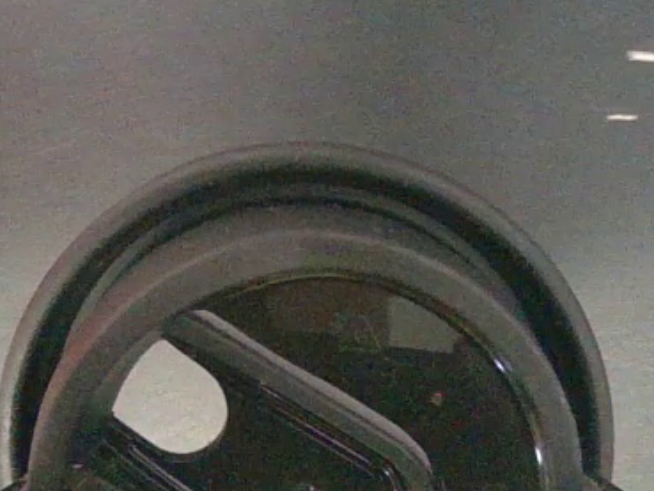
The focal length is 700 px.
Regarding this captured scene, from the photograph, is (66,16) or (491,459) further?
(66,16)

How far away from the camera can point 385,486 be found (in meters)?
0.087

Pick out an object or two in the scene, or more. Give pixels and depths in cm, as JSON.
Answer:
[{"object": "black lid", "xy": [305, 449], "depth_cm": 8.7}]

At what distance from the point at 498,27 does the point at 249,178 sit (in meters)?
0.102

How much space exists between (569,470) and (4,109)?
0.555 ft

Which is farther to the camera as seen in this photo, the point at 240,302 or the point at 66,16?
the point at 66,16

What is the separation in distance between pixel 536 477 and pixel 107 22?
0.154 meters

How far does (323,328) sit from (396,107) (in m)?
0.102

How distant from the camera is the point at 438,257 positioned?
0.278 feet

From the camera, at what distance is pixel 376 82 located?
17.4 centimetres

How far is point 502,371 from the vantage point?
85 millimetres

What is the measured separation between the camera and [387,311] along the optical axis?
3.31 inches

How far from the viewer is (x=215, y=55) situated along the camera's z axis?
0.586 feet

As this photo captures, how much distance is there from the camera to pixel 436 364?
8.5 centimetres

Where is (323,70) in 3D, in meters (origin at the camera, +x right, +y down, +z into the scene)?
(-0.001, -0.044, 0.176)

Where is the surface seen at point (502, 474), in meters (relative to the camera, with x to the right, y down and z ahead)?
(0.022, 0.029, 0.087)

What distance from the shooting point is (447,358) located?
8.5 cm
